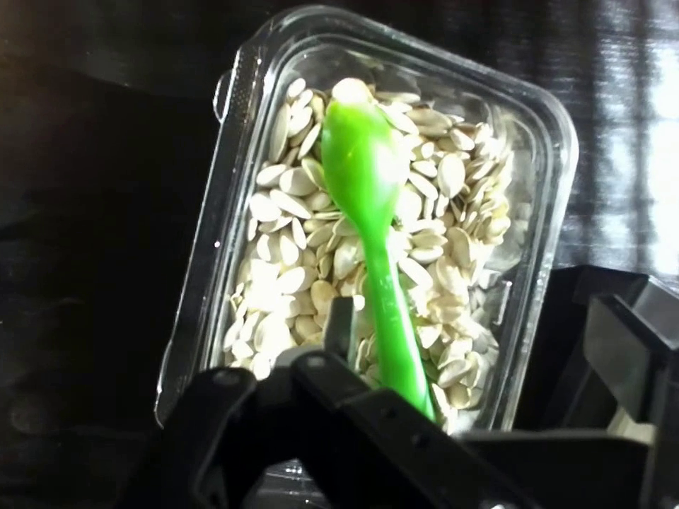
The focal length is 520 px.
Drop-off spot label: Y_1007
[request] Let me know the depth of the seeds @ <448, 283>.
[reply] It's about 8.9 inches away.
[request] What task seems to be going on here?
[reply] The gripper seems to be picking up or putting down a green spoon on a container of seeds.
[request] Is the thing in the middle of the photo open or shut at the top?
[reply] It is open at the top.
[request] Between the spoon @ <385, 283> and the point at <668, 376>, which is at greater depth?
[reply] The spoon @ <385, 283>, I'd say.
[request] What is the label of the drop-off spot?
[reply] Y_1007
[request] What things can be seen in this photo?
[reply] There is a clear plastic container of pale seeds, a green spoon lying on the seeds, a dark shiny surface and parts of a black gripper.
